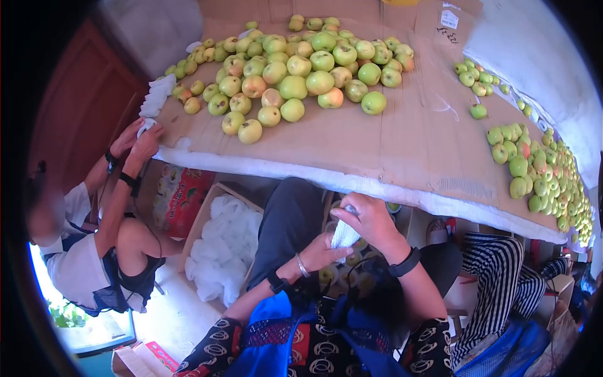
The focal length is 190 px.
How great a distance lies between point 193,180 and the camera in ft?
2.38

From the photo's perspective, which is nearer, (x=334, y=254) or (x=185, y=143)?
(x=334, y=254)

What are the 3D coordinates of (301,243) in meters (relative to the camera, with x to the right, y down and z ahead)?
(-0.037, 0.098, 0.384)

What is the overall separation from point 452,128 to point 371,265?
0.47m

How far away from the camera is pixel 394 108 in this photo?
0.48 metres

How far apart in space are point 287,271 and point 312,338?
5.40 inches

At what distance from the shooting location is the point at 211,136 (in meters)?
0.47

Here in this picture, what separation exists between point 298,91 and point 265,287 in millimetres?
438

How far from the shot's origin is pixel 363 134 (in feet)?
1.49

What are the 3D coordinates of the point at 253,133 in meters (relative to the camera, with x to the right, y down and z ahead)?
(-0.154, -0.141, 0.412)

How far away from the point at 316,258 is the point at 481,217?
46.4cm

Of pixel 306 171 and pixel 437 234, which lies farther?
pixel 437 234

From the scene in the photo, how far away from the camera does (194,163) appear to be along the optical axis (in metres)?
0.46

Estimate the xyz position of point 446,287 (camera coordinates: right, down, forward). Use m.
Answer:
(0.334, 0.244, 0.382)

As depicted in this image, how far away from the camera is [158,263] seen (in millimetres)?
518

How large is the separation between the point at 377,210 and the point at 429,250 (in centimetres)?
28.1

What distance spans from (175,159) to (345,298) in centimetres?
61.2

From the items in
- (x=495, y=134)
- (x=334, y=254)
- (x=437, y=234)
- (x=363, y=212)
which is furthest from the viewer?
(x=437, y=234)

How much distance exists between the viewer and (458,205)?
400 mm

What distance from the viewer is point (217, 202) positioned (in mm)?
614

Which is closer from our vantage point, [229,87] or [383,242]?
[383,242]

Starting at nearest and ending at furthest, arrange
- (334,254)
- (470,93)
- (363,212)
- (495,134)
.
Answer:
(363,212), (334,254), (495,134), (470,93)

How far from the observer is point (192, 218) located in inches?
29.00
